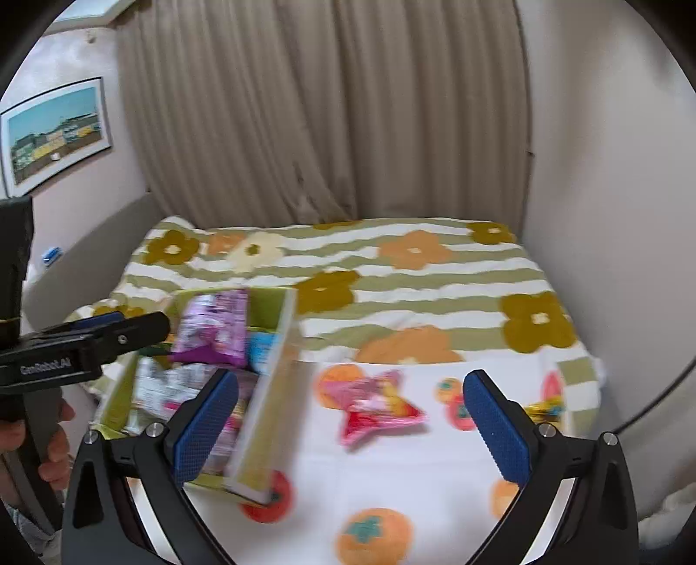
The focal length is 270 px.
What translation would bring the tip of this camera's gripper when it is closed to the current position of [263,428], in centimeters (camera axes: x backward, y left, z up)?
(-13.9, 9.8, -11.5)

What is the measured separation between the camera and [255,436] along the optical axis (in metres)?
0.247

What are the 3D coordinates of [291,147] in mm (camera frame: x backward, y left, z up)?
(-1173, 286, 747)

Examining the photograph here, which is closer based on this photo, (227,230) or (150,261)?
(150,261)

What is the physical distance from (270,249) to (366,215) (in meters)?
0.580

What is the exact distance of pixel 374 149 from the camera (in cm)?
118.0

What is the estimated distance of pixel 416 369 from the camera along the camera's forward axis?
412 mm

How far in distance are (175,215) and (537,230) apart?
205.6cm

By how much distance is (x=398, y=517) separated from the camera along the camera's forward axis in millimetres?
237

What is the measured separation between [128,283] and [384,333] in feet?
3.632

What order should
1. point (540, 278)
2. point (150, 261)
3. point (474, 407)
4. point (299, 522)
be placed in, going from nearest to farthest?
point (474, 407) < point (299, 522) < point (540, 278) < point (150, 261)

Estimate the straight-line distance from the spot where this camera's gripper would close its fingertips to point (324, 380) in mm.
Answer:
304

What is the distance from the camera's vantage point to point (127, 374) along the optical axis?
306mm

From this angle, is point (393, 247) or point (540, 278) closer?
point (540, 278)

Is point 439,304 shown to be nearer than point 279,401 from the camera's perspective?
No

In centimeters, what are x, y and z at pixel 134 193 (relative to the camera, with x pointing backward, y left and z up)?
(-113.9, 129.9, 62.7)

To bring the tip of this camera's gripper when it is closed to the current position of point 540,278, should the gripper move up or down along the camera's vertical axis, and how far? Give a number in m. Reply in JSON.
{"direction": "up", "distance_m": 0.100}

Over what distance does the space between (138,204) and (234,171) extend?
24.96 inches

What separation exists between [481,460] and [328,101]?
1.402 meters

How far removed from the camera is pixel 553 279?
920 mm

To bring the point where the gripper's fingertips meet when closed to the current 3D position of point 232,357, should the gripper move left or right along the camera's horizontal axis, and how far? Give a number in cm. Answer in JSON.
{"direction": "left", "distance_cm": 15.3}

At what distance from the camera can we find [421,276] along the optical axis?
0.901m

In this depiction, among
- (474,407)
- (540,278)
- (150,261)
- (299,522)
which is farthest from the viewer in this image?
(150,261)

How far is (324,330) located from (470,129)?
117.1cm

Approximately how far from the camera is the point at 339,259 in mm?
1042

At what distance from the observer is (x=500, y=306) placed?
0.731m

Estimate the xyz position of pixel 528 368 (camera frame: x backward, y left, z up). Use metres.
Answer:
(-0.369, -0.307, -0.123)
